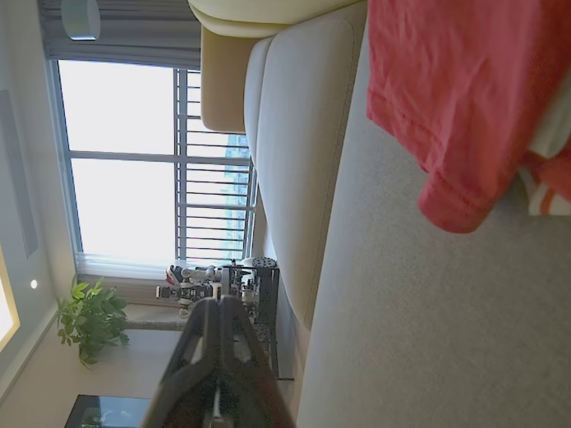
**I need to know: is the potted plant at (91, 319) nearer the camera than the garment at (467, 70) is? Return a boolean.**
false

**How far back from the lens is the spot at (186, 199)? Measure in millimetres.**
4299 millimetres

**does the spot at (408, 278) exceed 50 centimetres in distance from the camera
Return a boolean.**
false

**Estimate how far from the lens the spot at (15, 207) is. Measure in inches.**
134.9 inches

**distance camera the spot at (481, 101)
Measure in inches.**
6.4 inches

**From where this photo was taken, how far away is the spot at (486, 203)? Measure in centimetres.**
17.2 centimetres

